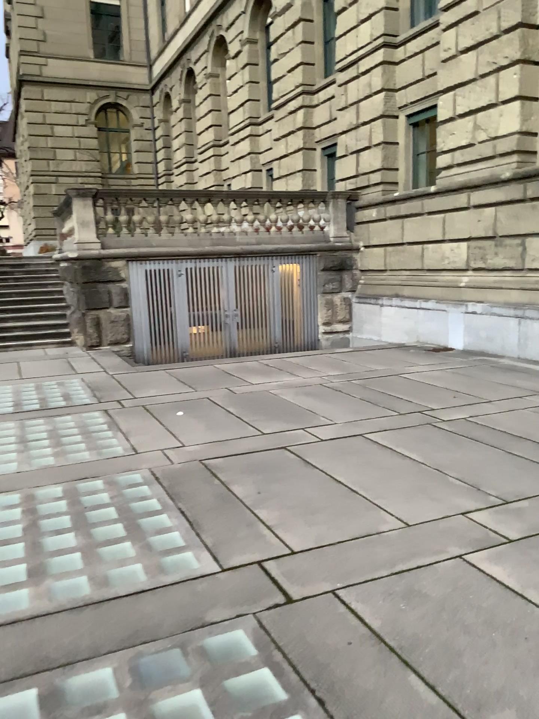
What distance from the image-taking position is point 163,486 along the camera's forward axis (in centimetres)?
409

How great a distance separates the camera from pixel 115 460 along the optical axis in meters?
4.61

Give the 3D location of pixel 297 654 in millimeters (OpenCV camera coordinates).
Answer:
(113, 1169, 2301)

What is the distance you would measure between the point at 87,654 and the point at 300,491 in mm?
1875

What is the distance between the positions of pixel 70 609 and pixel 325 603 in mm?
1137

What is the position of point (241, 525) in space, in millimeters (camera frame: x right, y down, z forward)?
(-157, 1010, 3467)

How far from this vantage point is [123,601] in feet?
8.92

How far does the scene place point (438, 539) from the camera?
3.20 m

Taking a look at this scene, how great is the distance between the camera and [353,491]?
3922 mm

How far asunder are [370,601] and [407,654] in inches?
15.0

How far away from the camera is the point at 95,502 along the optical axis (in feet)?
12.5

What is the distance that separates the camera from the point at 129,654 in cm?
234

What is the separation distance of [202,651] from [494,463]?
9.08ft

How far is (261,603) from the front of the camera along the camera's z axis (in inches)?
105

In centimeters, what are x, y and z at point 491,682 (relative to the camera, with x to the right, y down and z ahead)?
(80, 118, 213)

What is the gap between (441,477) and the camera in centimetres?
410
